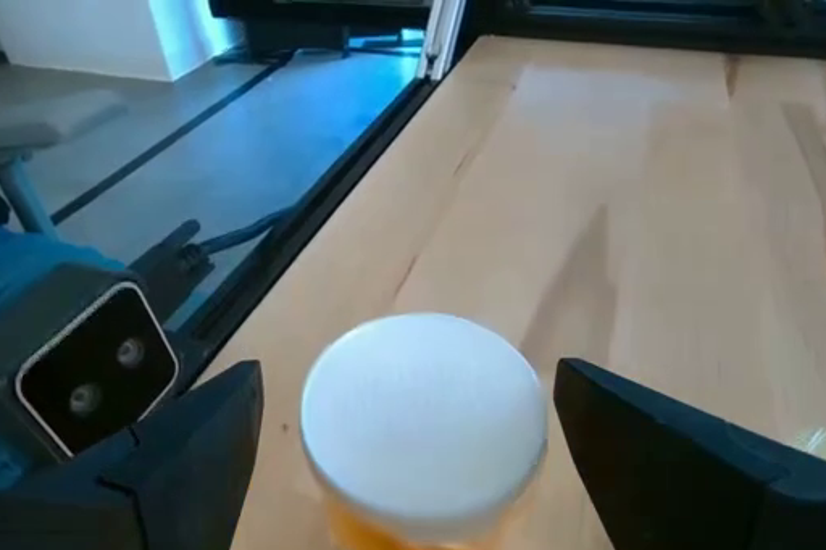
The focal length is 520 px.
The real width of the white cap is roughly 44 millimetres.
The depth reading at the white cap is 94 millimetres.
